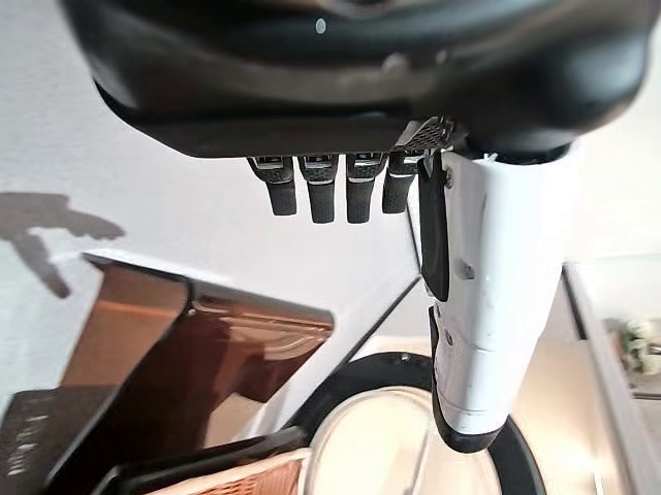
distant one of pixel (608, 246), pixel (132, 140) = Pixel (608, 246).
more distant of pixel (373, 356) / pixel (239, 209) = Pixel (239, 209).
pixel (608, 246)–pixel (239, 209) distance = 164.4 cm.
